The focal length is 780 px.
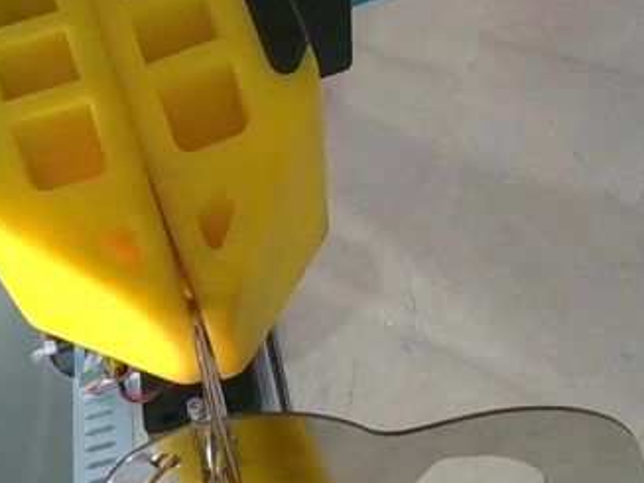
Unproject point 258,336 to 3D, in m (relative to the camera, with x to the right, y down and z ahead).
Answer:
(-0.008, 0.012, 0.098)

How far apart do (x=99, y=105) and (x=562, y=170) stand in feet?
1.51

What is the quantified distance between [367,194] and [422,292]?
0.295 feet

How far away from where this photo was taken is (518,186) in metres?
0.52

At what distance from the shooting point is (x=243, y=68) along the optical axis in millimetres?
96

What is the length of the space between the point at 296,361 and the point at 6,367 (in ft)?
0.66

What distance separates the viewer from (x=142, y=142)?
93 mm

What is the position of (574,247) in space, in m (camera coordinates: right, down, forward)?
(0.145, 0.004, 0.478)

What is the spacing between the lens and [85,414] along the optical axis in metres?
0.47

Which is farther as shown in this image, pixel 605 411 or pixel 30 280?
pixel 605 411

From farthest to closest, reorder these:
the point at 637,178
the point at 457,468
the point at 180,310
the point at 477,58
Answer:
the point at 477,58, the point at 637,178, the point at 457,468, the point at 180,310

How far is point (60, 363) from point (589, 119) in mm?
384

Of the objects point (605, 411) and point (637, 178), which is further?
point (637, 178)

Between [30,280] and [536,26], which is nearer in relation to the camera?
[30,280]

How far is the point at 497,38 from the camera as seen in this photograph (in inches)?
23.99

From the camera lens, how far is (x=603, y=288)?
1.499 feet

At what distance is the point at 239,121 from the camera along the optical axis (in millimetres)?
100

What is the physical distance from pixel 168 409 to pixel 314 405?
85 millimetres

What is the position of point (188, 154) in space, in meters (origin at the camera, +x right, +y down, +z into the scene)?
(-0.016, -0.010, 0.092)

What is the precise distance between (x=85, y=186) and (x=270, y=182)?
0.02 m

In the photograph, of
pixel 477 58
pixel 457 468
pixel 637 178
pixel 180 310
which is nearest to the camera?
pixel 180 310

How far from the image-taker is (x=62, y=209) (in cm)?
8.9

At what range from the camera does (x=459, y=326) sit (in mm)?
458
